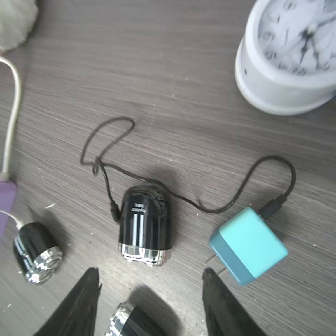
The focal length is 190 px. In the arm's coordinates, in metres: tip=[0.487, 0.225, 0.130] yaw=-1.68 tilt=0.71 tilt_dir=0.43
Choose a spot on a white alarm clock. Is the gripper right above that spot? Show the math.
White alarm clock: at (304, 58)
Where the gripper would land: (200, 236)
Error right in the picture ~ 0.082 m
Error up in the picture ~ 0.122 m
Picture right, in the arm's axes = (cos(yaw), sin(yaw)) = (cos(-1.68), sin(-1.68)) = (-0.109, -0.994)
Picture up, in the arm's axes = (-sin(yaw), cos(yaw)) = (0.994, -0.109)
Move = error right * picture right + error up * picture up = 0.082 * (-0.109, -0.994) + 0.122 * (0.994, -0.109) = (0.112, -0.095) m
Target = tip + move = (0.487, 0.225) + (0.112, -0.095) = (0.599, 0.130) m
Length of the move = sqrt(0.112**2 + (-0.095)**2) = 0.147 m
Lined up (within 0.02 m)? 0.147 >= 0.02, so no
